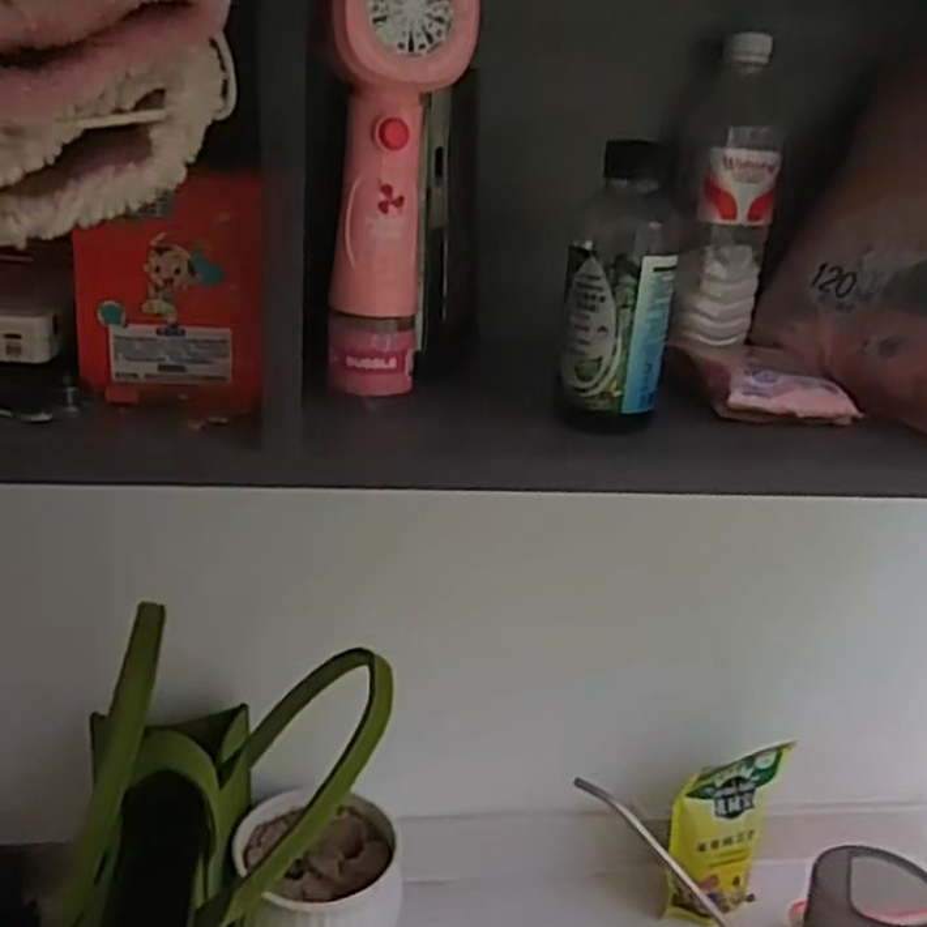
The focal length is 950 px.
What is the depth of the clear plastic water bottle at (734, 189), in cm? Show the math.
Edges: (748, 30), (716, 348)
Real size ≈ 22.2 cm
Size in pixels = √((748 − 716)² + (348 − 30)²) = 320 px
Distance = focal length × real size ÷ size in pixels = 950 × 22.2 ÷ 320 = 65.9 cm
